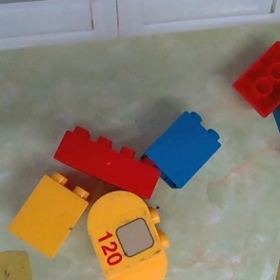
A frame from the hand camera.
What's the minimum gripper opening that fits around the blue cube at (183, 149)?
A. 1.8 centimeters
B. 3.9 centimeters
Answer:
B. 3.9 centimeters
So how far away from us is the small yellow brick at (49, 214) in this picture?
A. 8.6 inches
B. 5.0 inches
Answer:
A. 8.6 inches
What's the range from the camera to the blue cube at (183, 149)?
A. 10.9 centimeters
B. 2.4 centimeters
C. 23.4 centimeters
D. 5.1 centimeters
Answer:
C. 23.4 centimeters
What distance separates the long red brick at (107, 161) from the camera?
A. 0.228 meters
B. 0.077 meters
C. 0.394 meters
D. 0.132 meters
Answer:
A. 0.228 meters
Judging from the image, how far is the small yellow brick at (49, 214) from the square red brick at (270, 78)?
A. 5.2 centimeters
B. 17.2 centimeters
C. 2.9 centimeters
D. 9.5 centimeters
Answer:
B. 17.2 centimeters
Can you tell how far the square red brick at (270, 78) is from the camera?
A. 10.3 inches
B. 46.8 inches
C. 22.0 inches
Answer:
A. 10.3 inches
